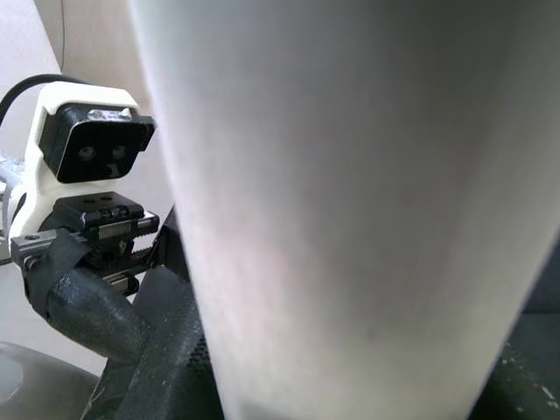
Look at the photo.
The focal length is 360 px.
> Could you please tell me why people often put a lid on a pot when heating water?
A lid keeps heat and steam in, so the water warms up faster.
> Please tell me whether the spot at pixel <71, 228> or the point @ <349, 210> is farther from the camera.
The spot at pixel <71, 228>
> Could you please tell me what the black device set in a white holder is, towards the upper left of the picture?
Probably a camera or sensor.
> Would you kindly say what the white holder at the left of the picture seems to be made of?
It seems to be made of hard plastic.
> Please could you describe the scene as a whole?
A smooth, pale grey, tapering object fills much of the view, very close to the camera and rather blurred. To its left is some robotic equipment with black, white and metallic parts and a black cable, set against a pale background.
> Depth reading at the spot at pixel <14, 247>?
15.5 cm
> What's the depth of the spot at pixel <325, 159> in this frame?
4.4 cm
